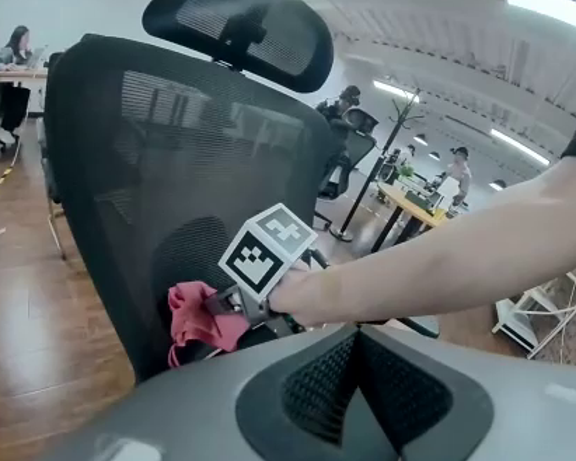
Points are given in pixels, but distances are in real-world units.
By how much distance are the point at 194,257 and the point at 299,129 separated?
316 mm

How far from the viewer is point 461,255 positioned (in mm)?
132

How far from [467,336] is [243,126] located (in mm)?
2264

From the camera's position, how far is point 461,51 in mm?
1768

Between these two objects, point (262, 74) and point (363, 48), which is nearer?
point (262, 74)

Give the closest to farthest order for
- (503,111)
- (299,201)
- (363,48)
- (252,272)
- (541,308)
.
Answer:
(252,272) → (299,201) → (541,308) → (503,111) → (363,48)

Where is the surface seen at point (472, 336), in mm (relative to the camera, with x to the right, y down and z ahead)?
(1639, 1050, 1363)

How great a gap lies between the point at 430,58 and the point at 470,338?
4.138 m

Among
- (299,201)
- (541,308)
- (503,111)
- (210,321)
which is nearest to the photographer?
(210,321)

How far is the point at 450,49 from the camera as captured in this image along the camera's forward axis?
190.8 cm

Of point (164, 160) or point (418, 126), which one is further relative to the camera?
point (418, 126)

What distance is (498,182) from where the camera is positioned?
9.275 ft

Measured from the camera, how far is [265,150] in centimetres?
39.7

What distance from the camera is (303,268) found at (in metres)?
0.243

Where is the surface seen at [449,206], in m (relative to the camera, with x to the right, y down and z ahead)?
(1.317, -0.200, 1.415)

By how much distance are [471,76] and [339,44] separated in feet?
9.001

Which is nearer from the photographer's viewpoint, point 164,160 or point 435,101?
point 164,160

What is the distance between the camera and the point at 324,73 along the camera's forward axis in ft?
1.209

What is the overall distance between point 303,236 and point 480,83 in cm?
392.2

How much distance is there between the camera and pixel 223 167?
0.356 metres

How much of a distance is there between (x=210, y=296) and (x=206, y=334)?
2.37 inches

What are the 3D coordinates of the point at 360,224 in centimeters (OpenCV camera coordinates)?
(91.5, -7.1, 258.7)

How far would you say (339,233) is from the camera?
221.4 centimetres
